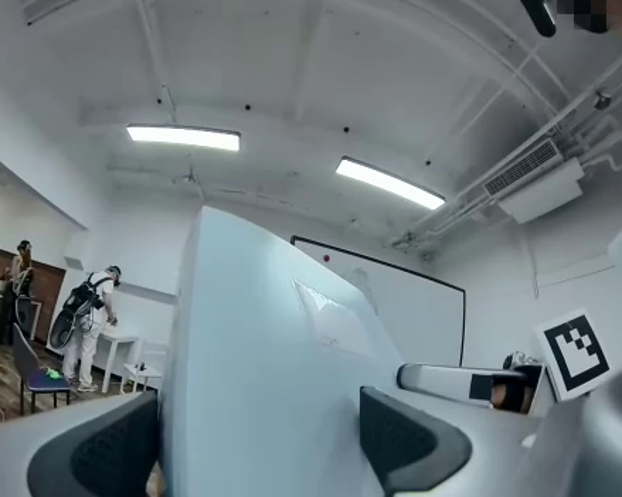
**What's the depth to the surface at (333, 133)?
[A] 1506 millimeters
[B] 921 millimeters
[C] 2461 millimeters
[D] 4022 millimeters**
C

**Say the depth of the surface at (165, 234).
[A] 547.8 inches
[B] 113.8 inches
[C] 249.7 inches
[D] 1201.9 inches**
B

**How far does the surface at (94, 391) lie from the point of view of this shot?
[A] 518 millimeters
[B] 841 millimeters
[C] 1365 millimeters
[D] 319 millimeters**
C

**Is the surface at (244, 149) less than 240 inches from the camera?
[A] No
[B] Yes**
B

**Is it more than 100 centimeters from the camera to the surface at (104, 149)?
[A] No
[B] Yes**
B

